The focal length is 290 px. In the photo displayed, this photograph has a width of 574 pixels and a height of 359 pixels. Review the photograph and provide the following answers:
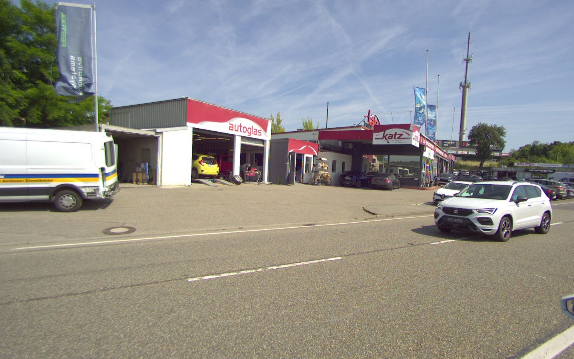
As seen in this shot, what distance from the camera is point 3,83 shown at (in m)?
15.6

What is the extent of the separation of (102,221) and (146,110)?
487 inches

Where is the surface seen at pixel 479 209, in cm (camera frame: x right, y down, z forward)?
(551, 78, 851)

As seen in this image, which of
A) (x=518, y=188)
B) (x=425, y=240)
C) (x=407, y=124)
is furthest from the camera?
(x=407, y=124)

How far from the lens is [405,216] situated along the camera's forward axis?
40.0 ft

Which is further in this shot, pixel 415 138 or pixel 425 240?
pixel 415 138

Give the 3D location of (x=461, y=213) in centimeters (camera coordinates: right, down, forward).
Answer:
(526, 93, 897)

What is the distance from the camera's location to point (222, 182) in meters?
18.8

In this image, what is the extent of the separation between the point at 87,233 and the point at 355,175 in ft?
70.2

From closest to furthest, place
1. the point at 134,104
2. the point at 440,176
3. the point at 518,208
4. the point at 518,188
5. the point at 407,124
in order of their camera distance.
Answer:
the point at 518,208 < the point at 518,188 < the point at 134,104 < the point at 407,124 < the point at 440,176

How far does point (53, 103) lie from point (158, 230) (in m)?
16.5

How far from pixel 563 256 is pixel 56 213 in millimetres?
12914

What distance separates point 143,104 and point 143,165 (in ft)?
17.4

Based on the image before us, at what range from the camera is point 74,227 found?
25.2ft

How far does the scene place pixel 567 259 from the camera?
5.73 metres

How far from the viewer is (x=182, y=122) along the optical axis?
1687cm

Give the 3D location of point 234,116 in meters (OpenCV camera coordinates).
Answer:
(-3.70, -4.25, 19.92)

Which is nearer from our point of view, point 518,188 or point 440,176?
point 518,188

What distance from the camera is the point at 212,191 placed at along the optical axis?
1445cm

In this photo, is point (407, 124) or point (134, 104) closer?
point (134, 104)

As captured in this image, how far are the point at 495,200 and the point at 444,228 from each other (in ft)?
5.26

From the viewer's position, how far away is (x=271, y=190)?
17.0 m

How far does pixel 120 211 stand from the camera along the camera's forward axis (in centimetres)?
942
